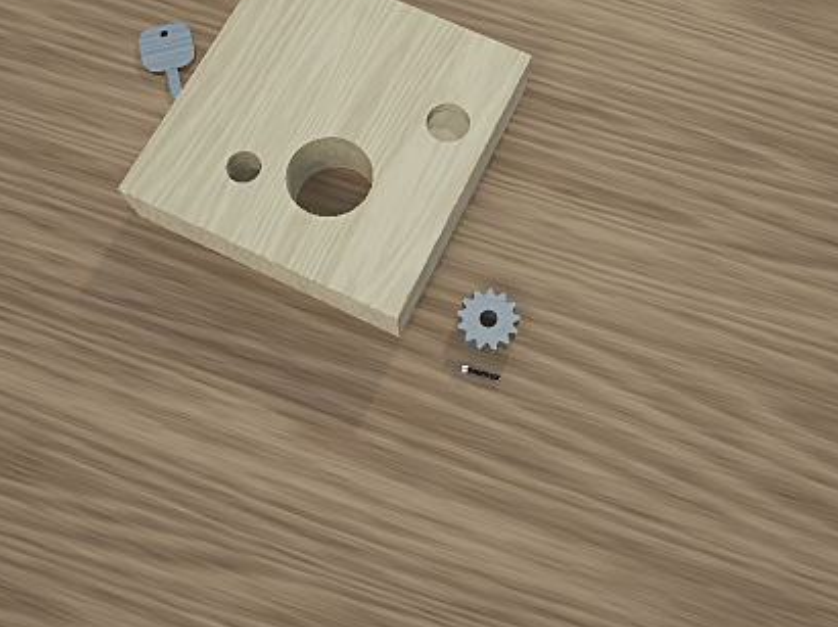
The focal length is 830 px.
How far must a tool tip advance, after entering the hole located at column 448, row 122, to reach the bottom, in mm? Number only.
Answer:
7
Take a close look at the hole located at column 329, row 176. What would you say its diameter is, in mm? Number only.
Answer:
39
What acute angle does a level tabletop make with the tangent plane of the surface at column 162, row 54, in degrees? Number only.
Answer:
0
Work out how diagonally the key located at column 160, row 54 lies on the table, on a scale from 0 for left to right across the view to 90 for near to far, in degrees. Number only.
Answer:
75
